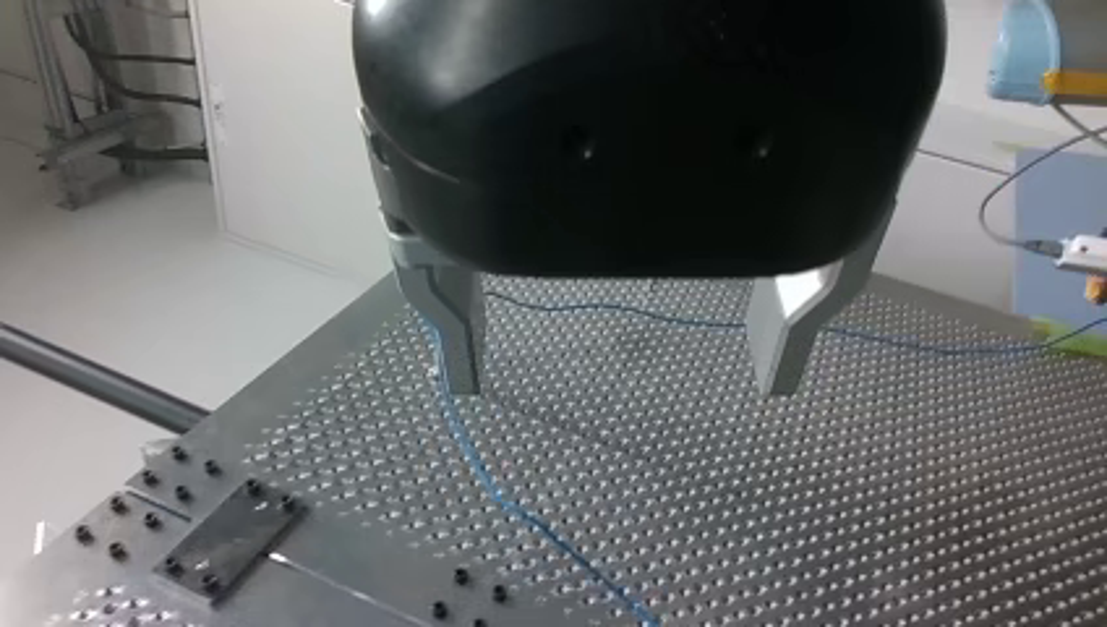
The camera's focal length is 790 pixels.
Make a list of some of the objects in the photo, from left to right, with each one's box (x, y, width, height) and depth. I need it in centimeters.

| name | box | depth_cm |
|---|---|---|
| black metal bar | [0, 324, 209, 110] | 68.7 |
| blue cable | [423, 321, 238, 306] | 67.8 |

